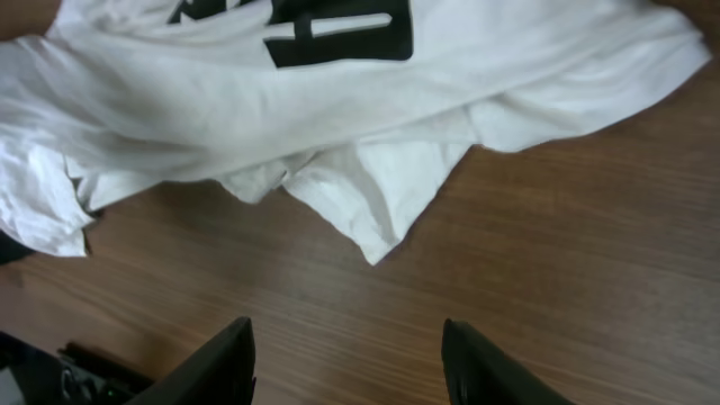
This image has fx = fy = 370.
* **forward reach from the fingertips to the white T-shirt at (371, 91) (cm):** 18
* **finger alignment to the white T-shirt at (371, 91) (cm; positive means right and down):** +1, -4
